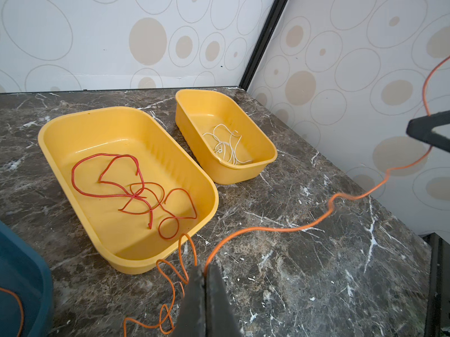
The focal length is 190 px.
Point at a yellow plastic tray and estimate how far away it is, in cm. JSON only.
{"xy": [119, 130], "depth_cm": 34.8}
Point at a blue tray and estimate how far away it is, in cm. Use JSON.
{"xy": [18, 263], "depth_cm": 19.0}
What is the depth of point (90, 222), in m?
0.248
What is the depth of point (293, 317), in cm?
25.5
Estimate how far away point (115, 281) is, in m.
0.221
